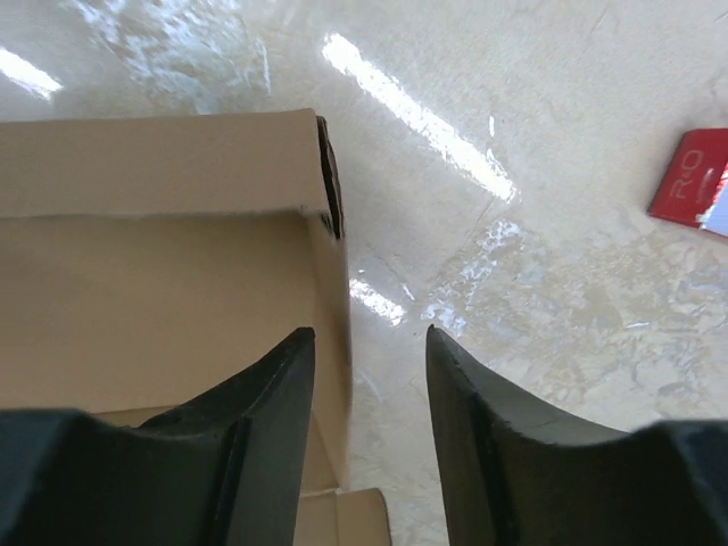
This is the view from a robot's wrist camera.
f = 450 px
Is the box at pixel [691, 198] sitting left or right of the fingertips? right
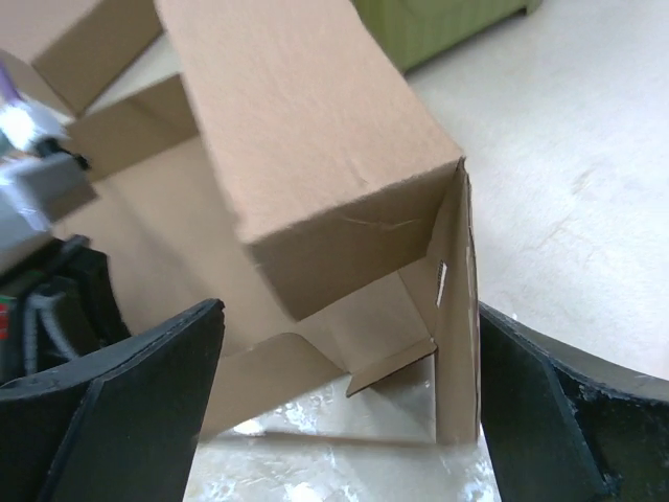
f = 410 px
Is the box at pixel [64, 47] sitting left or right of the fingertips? left
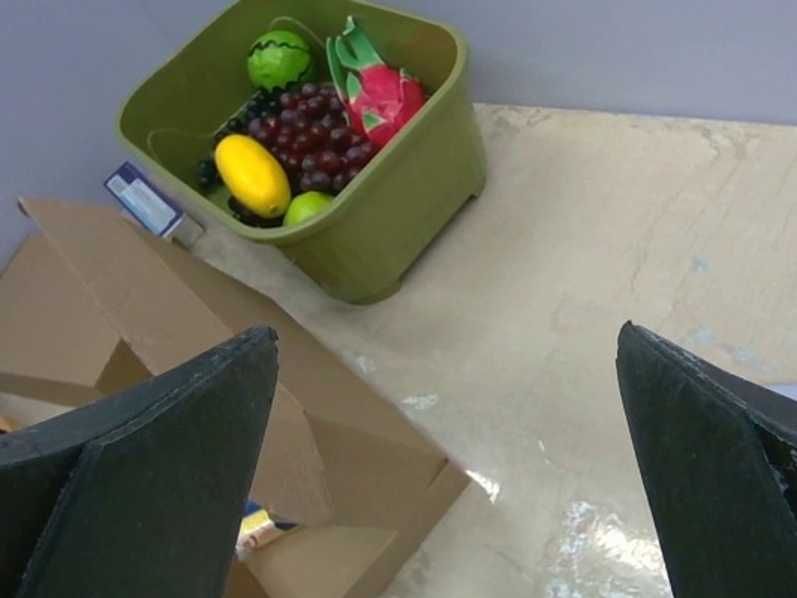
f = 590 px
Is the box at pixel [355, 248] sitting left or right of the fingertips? left
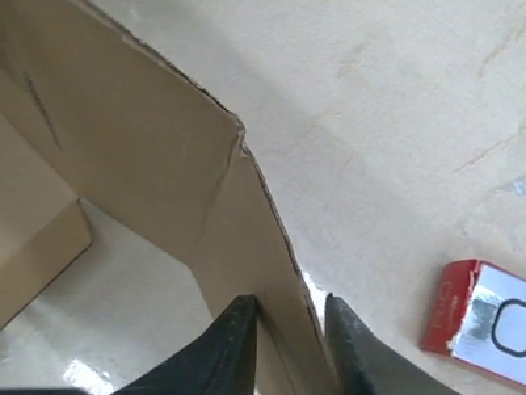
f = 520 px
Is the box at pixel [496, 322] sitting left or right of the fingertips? right
